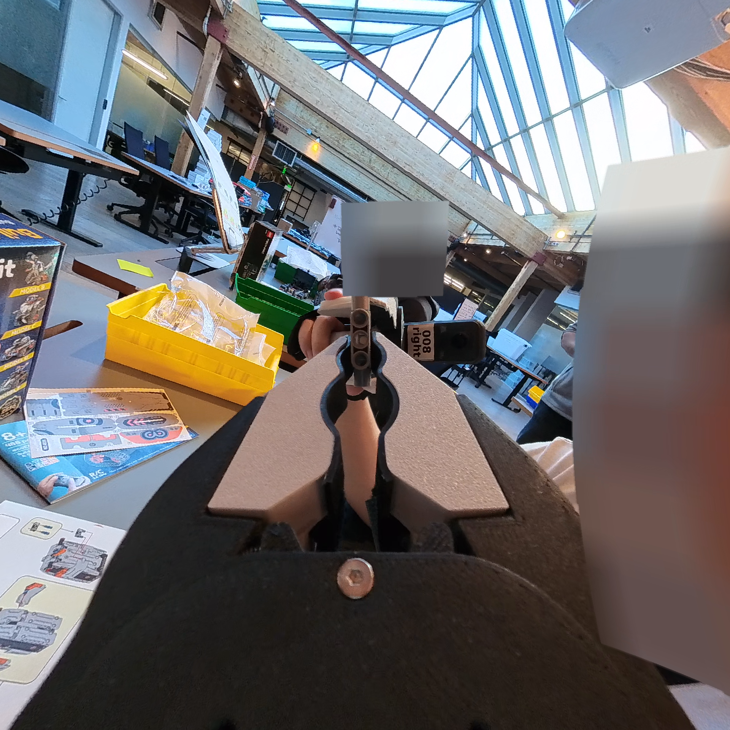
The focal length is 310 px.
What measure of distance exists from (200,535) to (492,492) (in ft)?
0.200

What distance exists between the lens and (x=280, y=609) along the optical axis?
47mm

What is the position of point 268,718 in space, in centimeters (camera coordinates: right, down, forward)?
(-1.2, 4.3, 3.8)

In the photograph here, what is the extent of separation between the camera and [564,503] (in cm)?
6.5

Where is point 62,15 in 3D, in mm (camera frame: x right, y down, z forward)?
(-3924, -4542, 3979)

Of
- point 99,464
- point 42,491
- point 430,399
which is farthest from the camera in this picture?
point 99,464

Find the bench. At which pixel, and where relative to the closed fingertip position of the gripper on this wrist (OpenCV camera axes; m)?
[80, 356], offset (-0.470, 0.001, 0.353)

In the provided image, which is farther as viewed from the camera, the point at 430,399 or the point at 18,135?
the point at 18,135

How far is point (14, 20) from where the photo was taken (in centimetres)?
353.3

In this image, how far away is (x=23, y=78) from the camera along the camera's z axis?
3.892 m

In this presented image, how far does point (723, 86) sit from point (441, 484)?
342.0 cm

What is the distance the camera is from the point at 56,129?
2323mm

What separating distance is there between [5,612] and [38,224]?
3614 millimetres

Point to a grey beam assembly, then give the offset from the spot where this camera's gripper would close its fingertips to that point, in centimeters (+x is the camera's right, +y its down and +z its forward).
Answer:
(362, 348), offset (-0.1, 0.8, -3.0)

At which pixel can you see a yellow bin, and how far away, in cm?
(189, 356), 54.4 cm

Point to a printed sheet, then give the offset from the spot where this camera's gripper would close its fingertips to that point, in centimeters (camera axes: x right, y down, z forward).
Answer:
(102,419), offset (-36.2, 9.0, 27.0)

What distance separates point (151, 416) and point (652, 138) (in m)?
6.692

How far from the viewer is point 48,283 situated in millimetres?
321

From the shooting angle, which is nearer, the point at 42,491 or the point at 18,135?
the point at 42,491

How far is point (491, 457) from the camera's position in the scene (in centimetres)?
7.5

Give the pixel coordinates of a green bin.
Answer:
[272,304]

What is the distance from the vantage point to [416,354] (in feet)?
1.071

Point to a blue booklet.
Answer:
(99,463)
